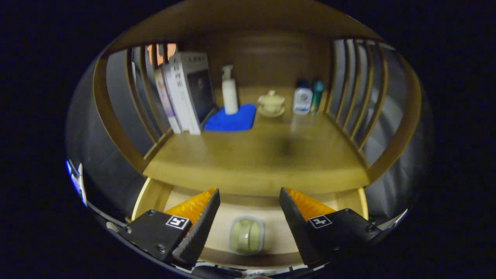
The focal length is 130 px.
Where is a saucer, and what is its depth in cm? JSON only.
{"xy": [272, 114], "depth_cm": 38.2}
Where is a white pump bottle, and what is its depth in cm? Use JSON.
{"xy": [229, 91], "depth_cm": 36.8}
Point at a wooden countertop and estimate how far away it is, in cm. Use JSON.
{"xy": [255, 159], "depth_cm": 25.0}
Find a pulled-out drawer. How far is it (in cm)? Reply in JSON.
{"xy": [155, 193], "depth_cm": 21.7}
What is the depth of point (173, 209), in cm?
8.1
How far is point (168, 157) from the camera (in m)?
0.260
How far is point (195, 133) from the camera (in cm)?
34.5
